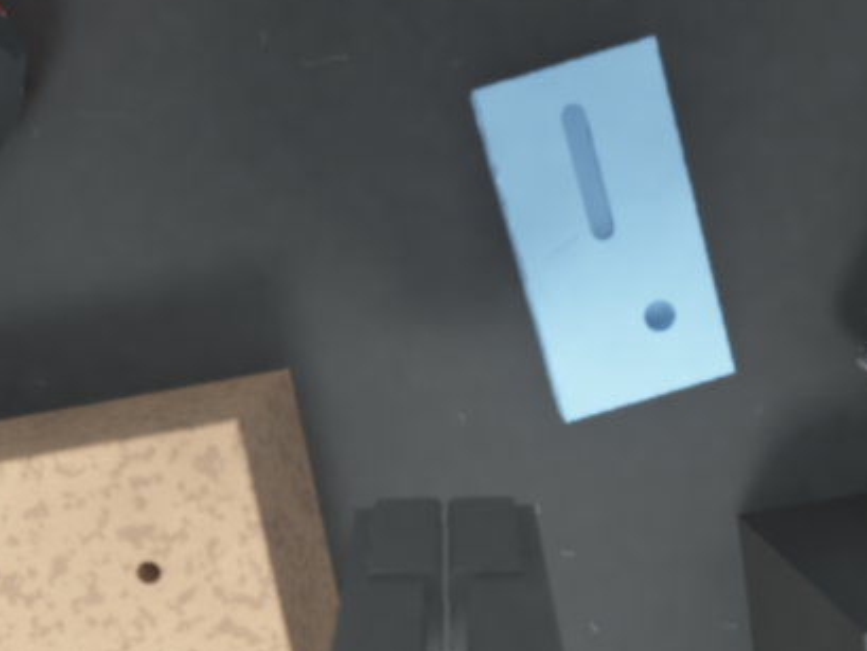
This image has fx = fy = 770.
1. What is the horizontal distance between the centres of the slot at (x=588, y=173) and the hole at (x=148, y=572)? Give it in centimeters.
10.7 centimetres.
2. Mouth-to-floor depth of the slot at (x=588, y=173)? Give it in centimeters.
0.4 centimetres.
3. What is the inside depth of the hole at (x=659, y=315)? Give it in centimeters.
0.7 centimetres.
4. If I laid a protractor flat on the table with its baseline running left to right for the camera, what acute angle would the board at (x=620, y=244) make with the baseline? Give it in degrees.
73 degrees.
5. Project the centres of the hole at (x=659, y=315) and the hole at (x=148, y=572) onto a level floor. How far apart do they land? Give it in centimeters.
10.5 centimetres.
